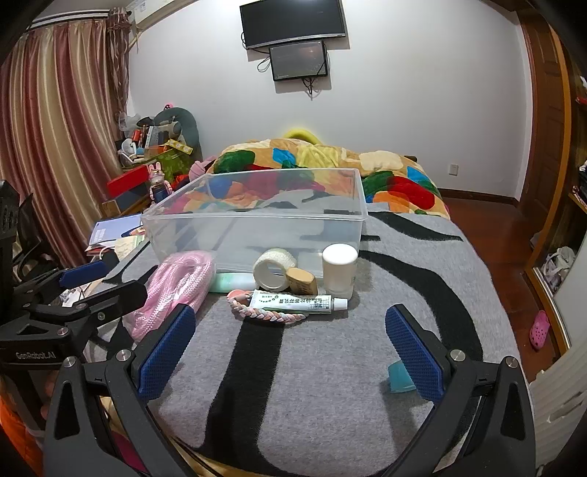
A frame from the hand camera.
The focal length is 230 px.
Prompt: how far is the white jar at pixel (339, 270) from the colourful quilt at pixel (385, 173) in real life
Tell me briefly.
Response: Straight line: 66.0 cm.

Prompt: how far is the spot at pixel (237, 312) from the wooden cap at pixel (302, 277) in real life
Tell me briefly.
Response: Straight line: 7.2 cm.

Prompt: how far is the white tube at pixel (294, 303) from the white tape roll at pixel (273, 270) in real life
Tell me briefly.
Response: Straight line: 3.7 cm.

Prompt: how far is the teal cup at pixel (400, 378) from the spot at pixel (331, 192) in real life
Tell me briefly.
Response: Straight line: 27.4 cm.

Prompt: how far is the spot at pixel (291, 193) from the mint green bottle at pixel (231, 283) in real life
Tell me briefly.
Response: Straight line: 18.3 cm.

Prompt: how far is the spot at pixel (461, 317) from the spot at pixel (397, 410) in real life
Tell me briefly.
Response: Straight line: 10.7 cm.

